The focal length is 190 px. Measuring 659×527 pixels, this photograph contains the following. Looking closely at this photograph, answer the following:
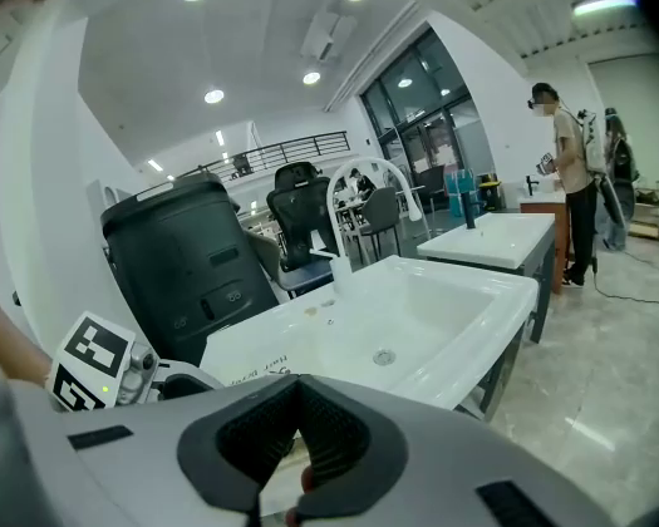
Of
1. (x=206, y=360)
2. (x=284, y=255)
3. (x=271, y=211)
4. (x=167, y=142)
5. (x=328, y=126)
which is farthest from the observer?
(x=328, y=126)

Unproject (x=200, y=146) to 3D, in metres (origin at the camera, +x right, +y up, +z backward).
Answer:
(-3.519, 3.447, -4.214)

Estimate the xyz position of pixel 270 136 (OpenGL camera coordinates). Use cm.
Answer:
(-168.8, 395.6, -510.4)

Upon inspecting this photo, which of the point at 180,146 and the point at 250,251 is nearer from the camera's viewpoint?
the point at 250,251

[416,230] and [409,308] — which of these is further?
[416,230]

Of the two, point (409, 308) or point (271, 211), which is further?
point (271, 211)

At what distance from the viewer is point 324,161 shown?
19.087 ft

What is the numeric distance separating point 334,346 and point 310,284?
1.675 feet

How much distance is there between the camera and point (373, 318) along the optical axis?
0.553 metres

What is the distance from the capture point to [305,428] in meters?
0.084

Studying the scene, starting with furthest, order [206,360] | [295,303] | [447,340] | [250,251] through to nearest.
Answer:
[250,251] → [295,303] → [447,340] → [206,360]

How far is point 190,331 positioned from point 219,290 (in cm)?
19.7

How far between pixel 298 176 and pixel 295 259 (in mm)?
612

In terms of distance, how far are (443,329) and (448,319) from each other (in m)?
0.034

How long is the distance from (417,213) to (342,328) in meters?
0.355

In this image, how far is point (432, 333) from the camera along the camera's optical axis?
0.482 metres

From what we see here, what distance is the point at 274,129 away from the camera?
200.56 inches

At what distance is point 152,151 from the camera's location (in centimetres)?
341.1

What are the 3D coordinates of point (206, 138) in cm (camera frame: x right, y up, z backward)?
(-332.3, 364.5, -420.6)

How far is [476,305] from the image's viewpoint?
37.5 cm

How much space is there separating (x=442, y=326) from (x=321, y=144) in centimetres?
666.3

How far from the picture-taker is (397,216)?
6.488 feet

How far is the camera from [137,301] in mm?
472
